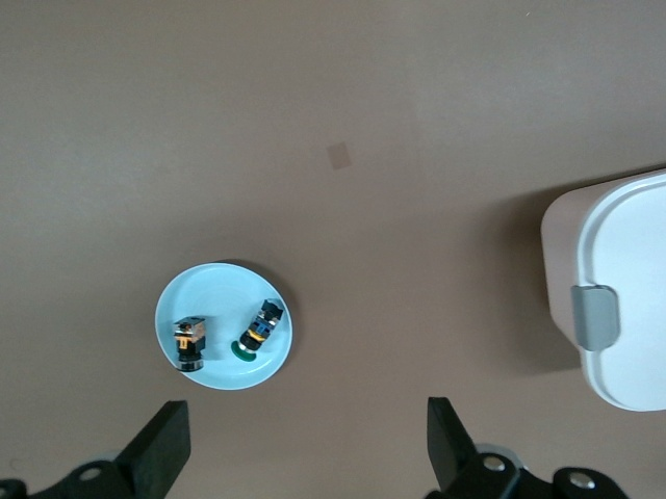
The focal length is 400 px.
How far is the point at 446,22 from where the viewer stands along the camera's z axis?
457mm

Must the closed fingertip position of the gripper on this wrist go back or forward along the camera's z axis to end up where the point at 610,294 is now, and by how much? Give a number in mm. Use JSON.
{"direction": "forward", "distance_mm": 202}

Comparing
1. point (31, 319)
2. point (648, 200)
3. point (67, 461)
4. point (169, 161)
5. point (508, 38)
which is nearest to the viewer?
point (648, 200)

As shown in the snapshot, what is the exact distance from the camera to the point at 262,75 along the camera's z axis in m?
0.478

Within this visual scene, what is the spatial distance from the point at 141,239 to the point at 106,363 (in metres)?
0.198

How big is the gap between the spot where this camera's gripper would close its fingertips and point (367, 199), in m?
0.372

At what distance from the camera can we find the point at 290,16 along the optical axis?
461 mm

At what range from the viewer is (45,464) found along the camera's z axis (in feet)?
2.054

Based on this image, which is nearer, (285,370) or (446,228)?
(446,228)

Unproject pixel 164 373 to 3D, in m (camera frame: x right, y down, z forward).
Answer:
(-0.249, 0.173, 0.581)

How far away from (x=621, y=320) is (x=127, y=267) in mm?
577

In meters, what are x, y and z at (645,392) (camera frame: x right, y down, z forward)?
(0.303, 0.136, 0.392)

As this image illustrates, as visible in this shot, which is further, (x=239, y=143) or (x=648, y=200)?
(x=239, y=143)

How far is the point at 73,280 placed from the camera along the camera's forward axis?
21.66 inches

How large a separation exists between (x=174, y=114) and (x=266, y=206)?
15.7cm

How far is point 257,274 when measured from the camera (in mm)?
519

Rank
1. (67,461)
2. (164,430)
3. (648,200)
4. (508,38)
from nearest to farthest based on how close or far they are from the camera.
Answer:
1. (164,430)
2. (648,200)
3. (508,38)
4. (67,461)

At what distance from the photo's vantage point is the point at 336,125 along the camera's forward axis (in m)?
0.489

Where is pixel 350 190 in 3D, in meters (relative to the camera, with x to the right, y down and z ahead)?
(0.017, -0.080, 0.507)

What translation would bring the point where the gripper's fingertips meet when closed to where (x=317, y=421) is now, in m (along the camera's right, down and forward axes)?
(-0.017, 0.184, 0.426)

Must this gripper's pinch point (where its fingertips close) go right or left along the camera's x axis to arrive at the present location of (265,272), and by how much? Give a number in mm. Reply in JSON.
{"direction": "left", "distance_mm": 84}

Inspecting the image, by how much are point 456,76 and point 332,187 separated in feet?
0.641

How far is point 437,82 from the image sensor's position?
1.551 feet

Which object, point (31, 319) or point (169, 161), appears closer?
point (169, 161)

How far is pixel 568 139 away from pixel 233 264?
0.447 m

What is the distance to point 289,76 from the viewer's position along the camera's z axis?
0.477 meters

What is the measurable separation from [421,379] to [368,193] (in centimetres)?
27.3
